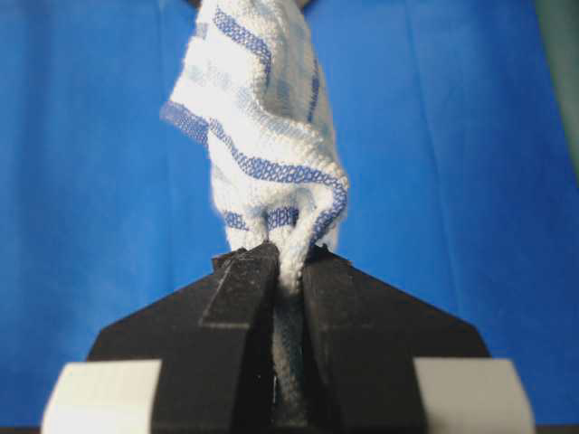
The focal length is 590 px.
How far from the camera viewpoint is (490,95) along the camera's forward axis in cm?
64.3

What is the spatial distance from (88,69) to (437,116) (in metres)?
0.376

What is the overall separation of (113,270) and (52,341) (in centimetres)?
8.4

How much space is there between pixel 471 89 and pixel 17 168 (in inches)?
19.06

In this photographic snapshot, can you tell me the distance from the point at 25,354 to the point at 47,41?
33.0 cm

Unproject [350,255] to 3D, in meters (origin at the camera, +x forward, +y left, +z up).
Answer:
(0.587, -0.065, -0.030)

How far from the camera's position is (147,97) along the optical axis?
619 millimetres

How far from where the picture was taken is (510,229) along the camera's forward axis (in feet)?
1.965

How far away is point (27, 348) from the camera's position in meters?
0.538

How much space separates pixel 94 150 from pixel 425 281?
0.359 metres

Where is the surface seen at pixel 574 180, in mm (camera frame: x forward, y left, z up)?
(618, -303, 47)

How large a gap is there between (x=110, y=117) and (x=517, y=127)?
0.432 m

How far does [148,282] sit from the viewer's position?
56.7 centimetres

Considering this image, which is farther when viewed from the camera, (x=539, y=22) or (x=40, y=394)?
(x=539, y=22)

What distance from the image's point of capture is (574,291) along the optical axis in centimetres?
58.1

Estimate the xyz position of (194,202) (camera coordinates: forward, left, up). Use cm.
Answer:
(59.3, 9.3, 2.4)

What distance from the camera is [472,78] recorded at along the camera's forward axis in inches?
25.54

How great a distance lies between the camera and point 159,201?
59.0 cm

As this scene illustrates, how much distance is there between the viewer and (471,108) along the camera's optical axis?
63.8 cm
